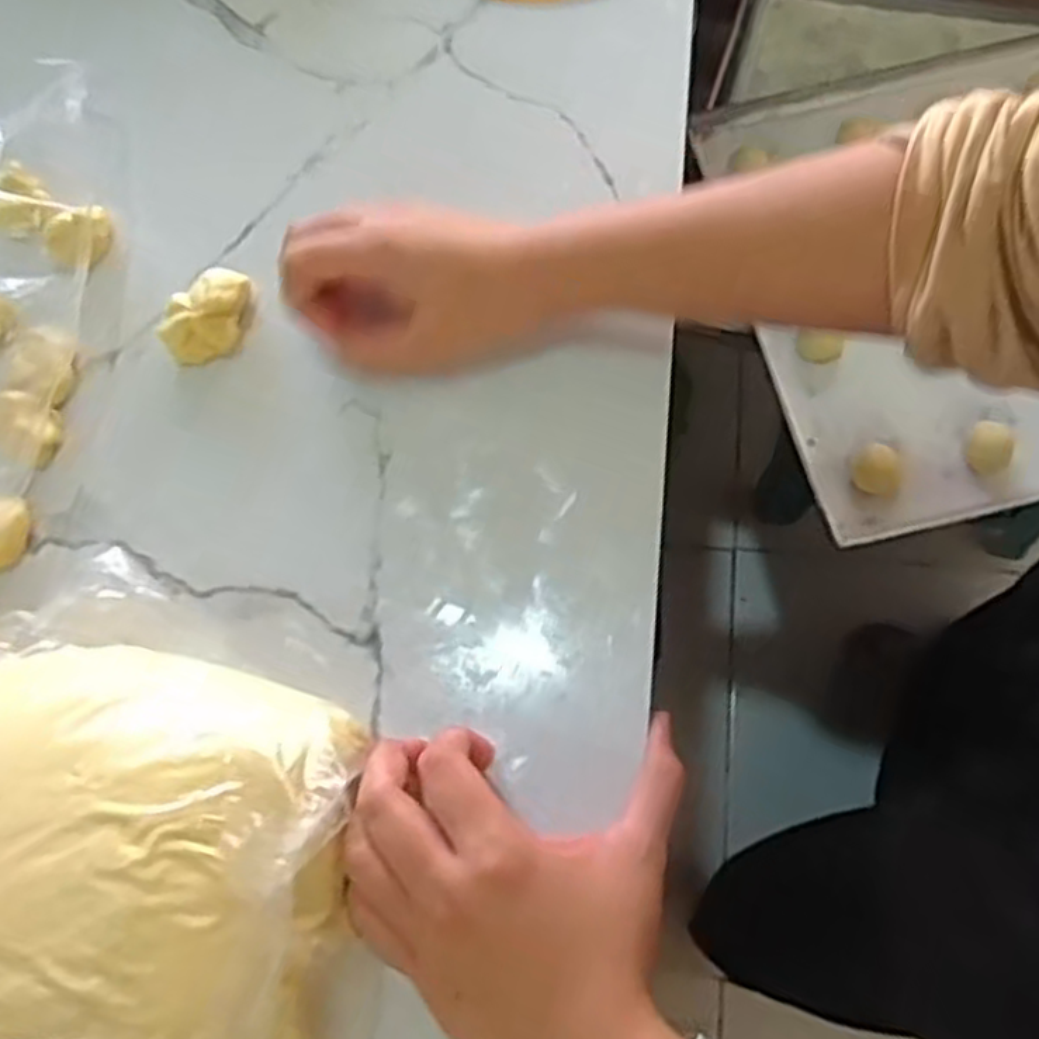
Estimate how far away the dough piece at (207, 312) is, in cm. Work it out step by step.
Edges: (207, 270), (206, 365)
True size ≈ 4.5 cm
Size in the image = √((207 − 206)² + (365 − 270)²) = 95 px
Focal length ≈ 950 px
Depth = focal length × true size / size in the image = 950 × 4.5 / 95 = 45.0 cm
